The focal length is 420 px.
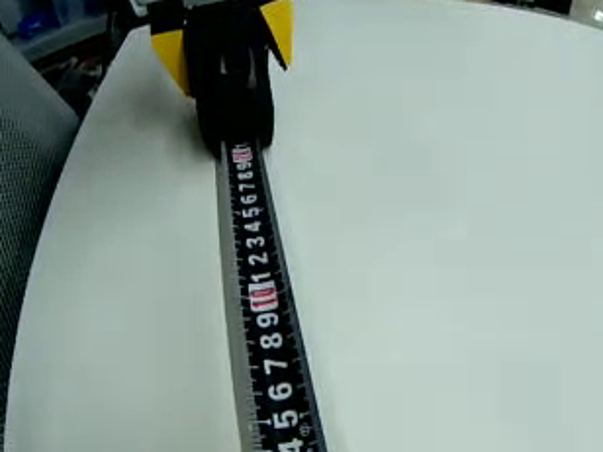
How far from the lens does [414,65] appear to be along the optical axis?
349mm

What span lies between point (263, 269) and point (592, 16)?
573.3cm

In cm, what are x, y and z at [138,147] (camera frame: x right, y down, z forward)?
(-11.2, -5.8, 26.9)

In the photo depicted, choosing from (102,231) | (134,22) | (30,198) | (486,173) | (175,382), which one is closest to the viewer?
(175,382)

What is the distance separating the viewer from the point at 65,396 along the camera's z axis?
0.468 ft

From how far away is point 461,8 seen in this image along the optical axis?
0.540 m

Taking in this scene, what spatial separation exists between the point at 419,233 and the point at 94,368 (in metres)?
0.162

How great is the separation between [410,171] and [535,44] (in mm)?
389

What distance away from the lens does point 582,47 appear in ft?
1.585

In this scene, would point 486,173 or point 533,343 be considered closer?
point 533,343

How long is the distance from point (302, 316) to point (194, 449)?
68mm

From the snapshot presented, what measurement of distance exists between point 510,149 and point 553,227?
0.074 metres

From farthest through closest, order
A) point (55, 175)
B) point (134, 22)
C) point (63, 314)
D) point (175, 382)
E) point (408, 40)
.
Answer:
point (134, 22)
point (408, 40)
point (55, 175)
point (63, 314)
point (175, 382)

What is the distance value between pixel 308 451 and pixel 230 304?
0.074 m

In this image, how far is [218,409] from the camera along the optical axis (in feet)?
0.454

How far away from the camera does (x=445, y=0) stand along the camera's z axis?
570 millimetres

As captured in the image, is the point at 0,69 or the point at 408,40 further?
the point at 408,40

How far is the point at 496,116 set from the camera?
11.25 inches

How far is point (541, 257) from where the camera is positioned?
0.186m

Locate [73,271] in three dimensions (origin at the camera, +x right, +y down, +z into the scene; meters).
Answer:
(-0.118, 0.018, 0.192)

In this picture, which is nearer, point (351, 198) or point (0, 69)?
point (351, 198)

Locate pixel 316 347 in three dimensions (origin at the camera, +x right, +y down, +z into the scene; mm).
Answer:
(6, 47, 155)

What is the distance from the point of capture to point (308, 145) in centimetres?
25.4
